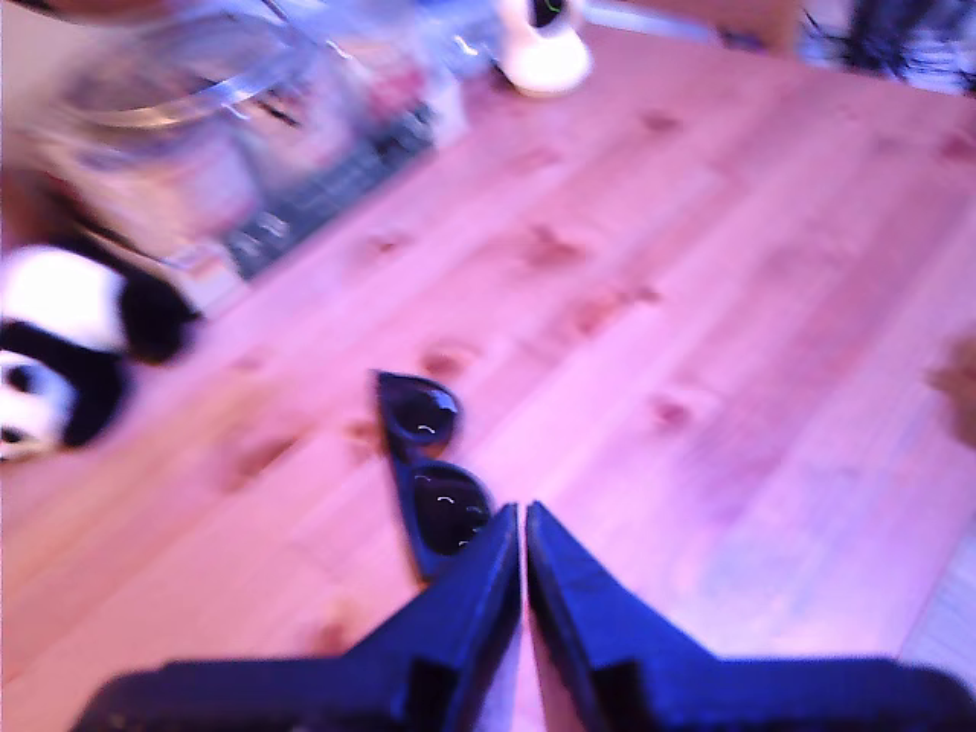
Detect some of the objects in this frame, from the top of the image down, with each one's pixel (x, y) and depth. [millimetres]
1. white penguin toy: [545, 54]; 662 mm
2. panda plush toy: [73, 314]; 463 mm
3. black sunglasses: [443, 505]; 365 mm

